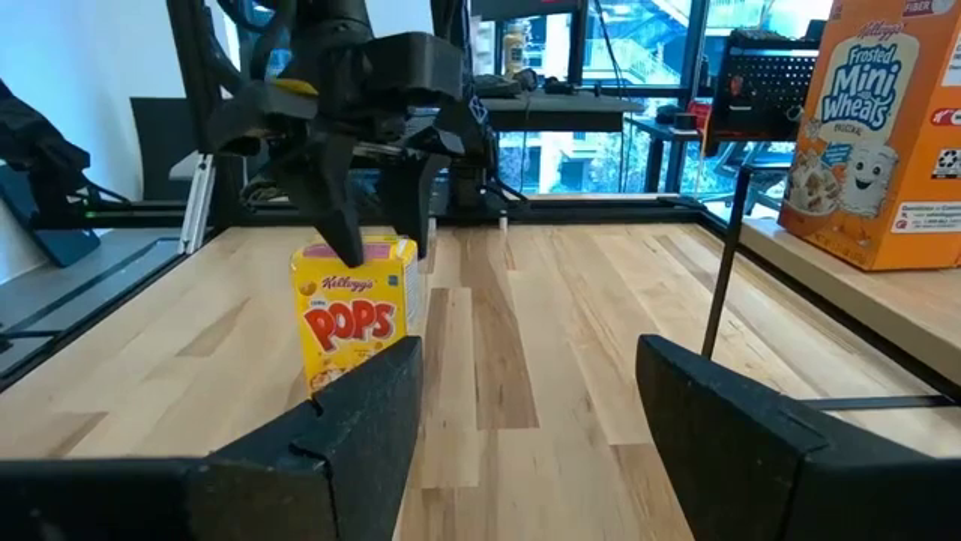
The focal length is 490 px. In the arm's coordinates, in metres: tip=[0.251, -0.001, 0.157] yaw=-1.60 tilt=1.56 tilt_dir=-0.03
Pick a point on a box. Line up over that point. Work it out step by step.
Box: pixel (873, 194)
Spot straight below the gripper: below the image
Error right in the image ≈ 0.162 m
Error up in the image ≈ 0.120 m
Image right, in the arm's axes = (cos(yaw), sin(yaw)) = (cos(-1.60), sin(-1.60)) = (-0.029, -1.000)
Image up, in the arm's axes = (-sin(yaw), cos(yaw)) = (1.000, -0.029)
Move = error right × image right + error up × image up = 0.162 × (-0.029, -1.000) + 0.120 × (1.000, -0.029) = (0.115, -0.165) m
Target = tip + move = (0.251, -0.001) + (0.115, -0.165) = (0.366, -0.166) m
Distance to move = √(0.115² + (-0.165)²) = 0.201 m
Lined up before the move (within 0.02 m)? 0.201 ≥ 0.02, so no
